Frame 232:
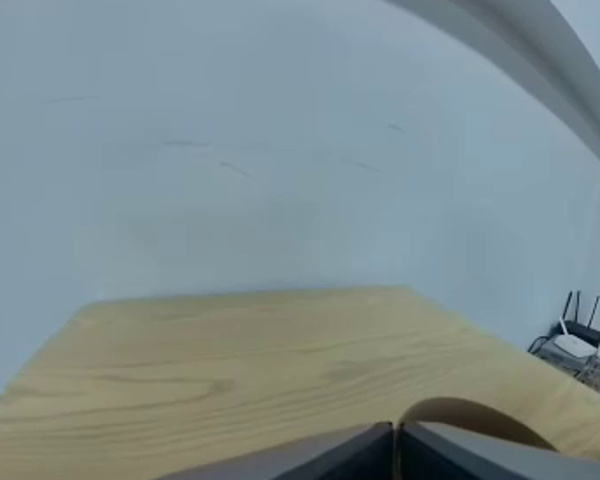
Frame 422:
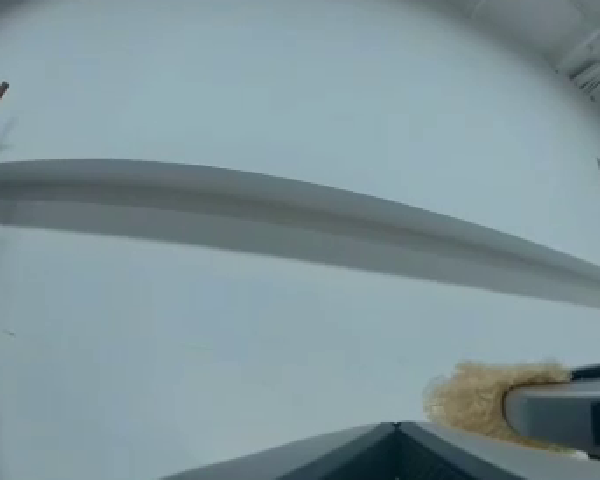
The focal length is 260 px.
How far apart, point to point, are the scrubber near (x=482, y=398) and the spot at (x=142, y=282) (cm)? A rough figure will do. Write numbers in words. seventy-nine centimetres
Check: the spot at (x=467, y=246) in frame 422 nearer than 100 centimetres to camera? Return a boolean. true
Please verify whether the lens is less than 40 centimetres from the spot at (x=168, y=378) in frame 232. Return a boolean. true
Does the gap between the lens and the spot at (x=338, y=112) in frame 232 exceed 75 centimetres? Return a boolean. false
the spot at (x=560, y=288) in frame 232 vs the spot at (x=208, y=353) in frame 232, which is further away the spot at (x=560, y=288) in frame 232
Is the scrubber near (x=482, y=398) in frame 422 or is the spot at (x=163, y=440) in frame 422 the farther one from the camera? the spot at (x=163, y=440) in frame 422
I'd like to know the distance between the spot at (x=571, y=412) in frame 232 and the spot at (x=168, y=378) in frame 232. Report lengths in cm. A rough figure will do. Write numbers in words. thirty-nine centimetres
